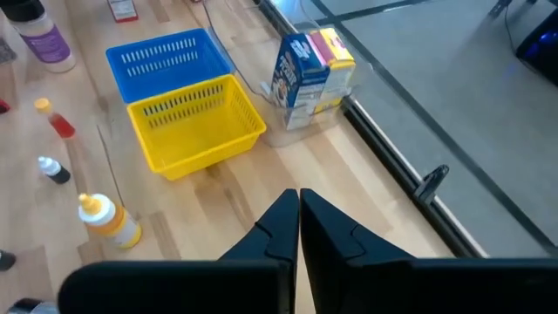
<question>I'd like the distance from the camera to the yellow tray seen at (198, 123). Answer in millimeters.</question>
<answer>That's 431 millimeters.</answer>
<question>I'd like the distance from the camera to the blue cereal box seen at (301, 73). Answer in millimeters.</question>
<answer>That's 344 millimeters.</answer>
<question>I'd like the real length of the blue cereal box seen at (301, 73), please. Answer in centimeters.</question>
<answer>close to 11.9 centimeters</answer>
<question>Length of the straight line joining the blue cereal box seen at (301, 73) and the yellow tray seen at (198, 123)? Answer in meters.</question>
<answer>Somewhere around 0.180 meters.</answer>
